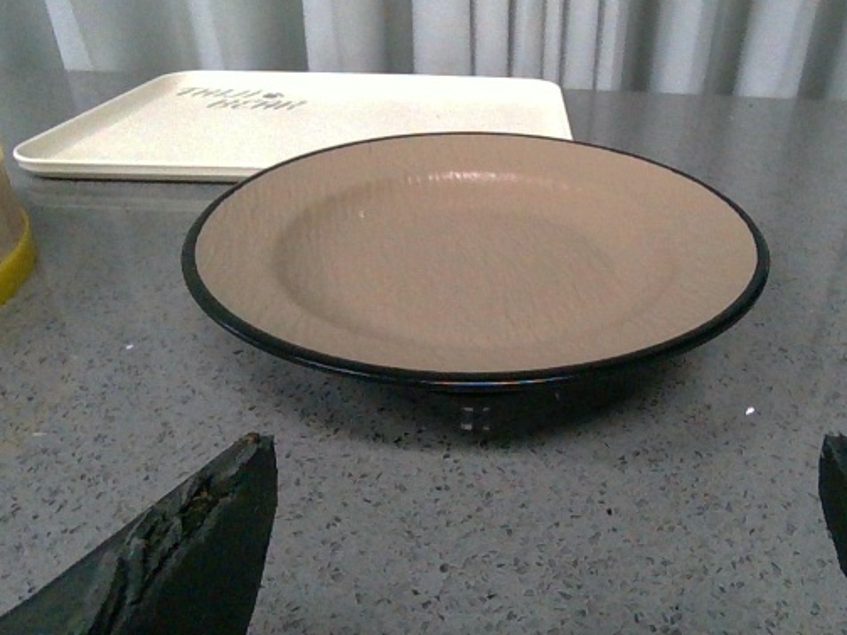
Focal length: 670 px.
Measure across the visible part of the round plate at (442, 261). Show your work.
Physical span ≈ 20.9 cm
Edges: (182, 261), (767, 261)
Span in the image = 767 - 182 = 585 px
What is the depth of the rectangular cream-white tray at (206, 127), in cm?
51.1
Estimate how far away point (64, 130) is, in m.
0.49
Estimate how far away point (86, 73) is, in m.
0.72
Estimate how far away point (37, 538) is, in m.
0.19
